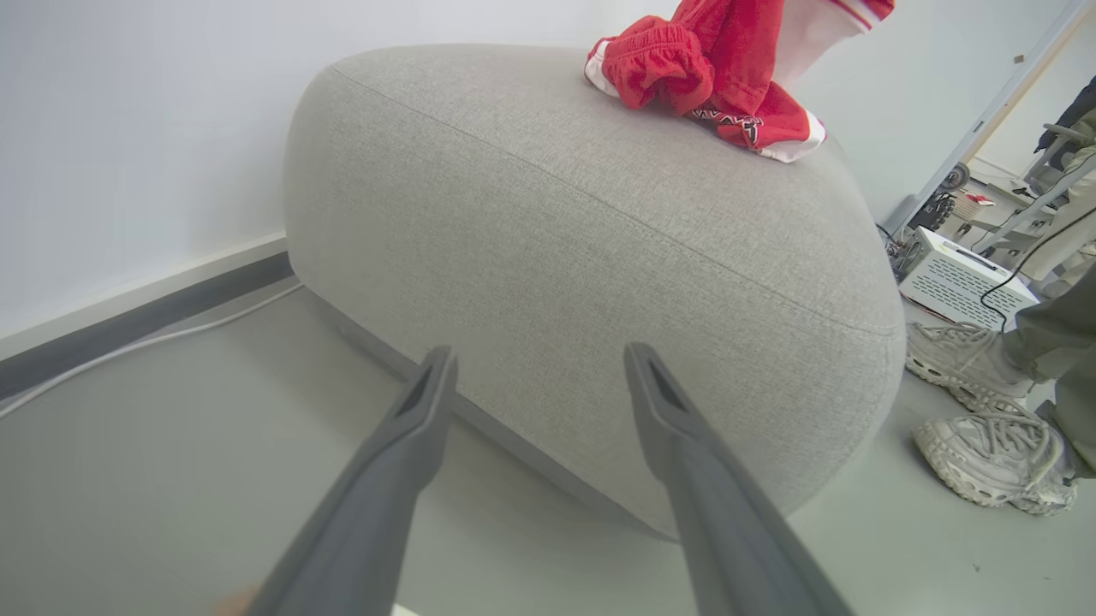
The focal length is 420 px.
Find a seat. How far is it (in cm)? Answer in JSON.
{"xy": [581, 239], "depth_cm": 27.9}
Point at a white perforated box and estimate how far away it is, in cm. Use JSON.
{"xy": [962, 283], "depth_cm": 105.5}
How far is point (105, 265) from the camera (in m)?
0.407
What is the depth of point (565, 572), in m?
0.417
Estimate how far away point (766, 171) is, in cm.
33.9
